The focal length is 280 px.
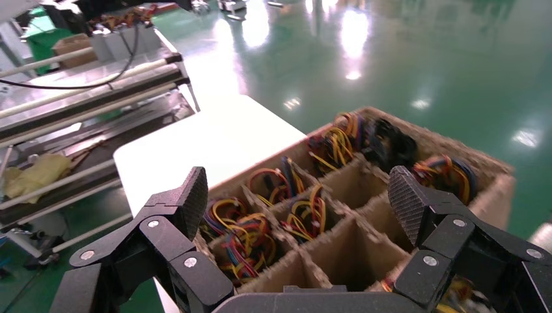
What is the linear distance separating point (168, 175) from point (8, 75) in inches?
58.47

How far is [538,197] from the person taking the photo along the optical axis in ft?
4.740

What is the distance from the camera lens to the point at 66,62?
1.717m

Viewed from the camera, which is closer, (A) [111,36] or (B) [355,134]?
(B) [355,134]

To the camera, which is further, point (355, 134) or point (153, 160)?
point (153, 160)

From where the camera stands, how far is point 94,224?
1843mm

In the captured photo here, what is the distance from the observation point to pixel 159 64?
1365mm

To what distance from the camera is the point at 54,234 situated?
5.897ft

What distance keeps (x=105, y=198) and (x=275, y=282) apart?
6.896 feet

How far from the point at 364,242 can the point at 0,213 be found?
1.780m

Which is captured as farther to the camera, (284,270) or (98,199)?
(98,199)

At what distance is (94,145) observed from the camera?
176.6cm

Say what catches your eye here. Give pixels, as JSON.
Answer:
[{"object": "shiny green floor", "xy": [424, 53]}]

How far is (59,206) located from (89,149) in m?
0.429

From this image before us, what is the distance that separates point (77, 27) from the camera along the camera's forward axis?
0.905 feet

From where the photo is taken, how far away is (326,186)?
43.6 centimetres

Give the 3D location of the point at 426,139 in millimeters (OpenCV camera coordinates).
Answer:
(243, -34, 462)

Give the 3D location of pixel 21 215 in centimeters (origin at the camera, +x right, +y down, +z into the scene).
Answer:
(-126.6, 27.4, 138.6)
